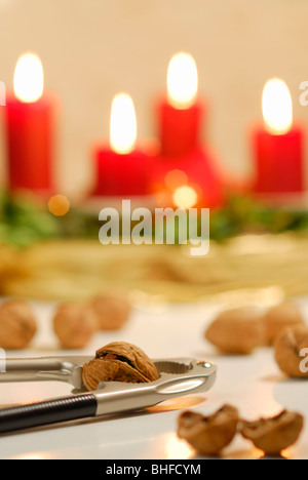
Guess how far the walnut located at (119,366) is from the lens. Give it in mm.
=> Approximately 716 millimeters.
how far is the lit candle located at (30,128) from the pile of walnut located at (233,425) in real life
Give it in mm.
=> Estimated: 535 millimeters.
What's the distance from my viewpoint to the pile of walnut located at (233,425)? Give it in mm.
=> Close to 659 millimeters.
how far is it the walnut located at (119,366) to point (212,274)
Give it in mm.
=> Straight line: 325 millimeters.
what depth is point (212,274) at
Give it in mm.
=> Point (212,274) sits about 1030 millimeters away.
Need the closer of point (23,335) and the lit candle located at (30,128) to the camera.
=> Pretty sure it's point (23,335).
